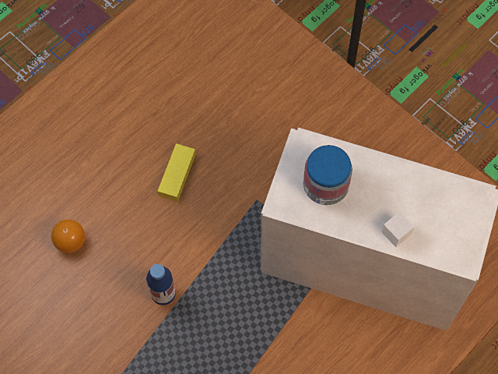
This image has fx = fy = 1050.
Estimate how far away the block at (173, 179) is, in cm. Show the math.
Actual size ≈ 13.2 cm
Edges: (166, 198), (186, 146)
Apparent size = √((186 - 166)² + (198 - 146)²) = 56 px
Distance from the camera = focal length × actual size / apparent size = 1050 × 13.2 / 56 = 247.5 cm
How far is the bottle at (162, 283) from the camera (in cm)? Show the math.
Actual size ≈ 5.2 cm
Edges: (149, 287), (173, 281)
Apparent size = √((173 - 149)² + (287 - 281)²) = 25 px
Distance from the camera = focal length × actual size / apparent size = 1050 × 5.2 / 25 = 218.4 cm
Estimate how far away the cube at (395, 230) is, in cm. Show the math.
Actual size ≈ 5.1 cm
Edges: (388, 239), (407, 219)
Apparent size = √((407 - 388)² + (239 - 219)²) = 28 px
Distance from the camera = focal length × actual size / apparent size = 1050 × 5.1 / 28 = 191.2 cm
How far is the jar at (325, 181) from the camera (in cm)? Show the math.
Actual size ≈ 11.7 cm
Edges: (321, 204), (333, 146)
Apparent size = √((333 - 321)² + (204 - 146)²) = 59 px
Distance from the camera = focal length × actual size / apparent size = 1050 × 11.7 / 59 = 208.2 cm
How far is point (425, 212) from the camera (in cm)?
201.9
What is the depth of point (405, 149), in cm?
245.1
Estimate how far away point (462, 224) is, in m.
2.01
